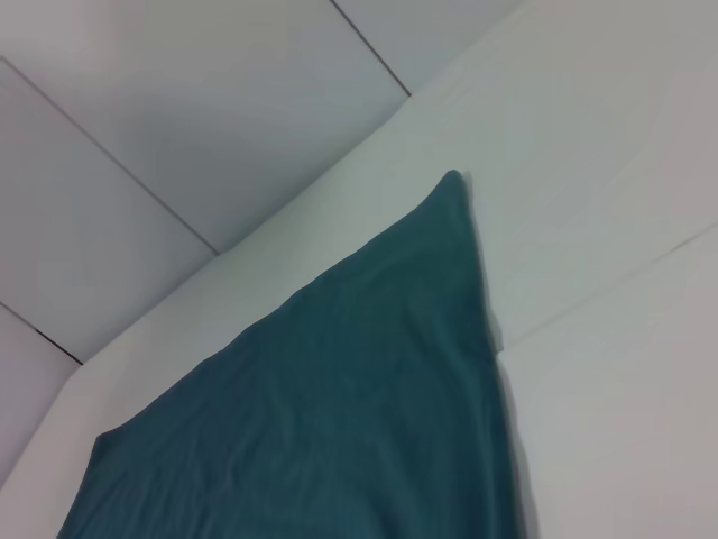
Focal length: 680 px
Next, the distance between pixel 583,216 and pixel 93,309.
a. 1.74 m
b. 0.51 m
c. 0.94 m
c.
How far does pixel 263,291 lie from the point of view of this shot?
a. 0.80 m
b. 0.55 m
a.
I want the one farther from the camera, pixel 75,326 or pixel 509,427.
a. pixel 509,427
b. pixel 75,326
b.
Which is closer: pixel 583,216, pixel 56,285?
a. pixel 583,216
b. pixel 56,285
a.
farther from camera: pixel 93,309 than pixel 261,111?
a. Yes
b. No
a.
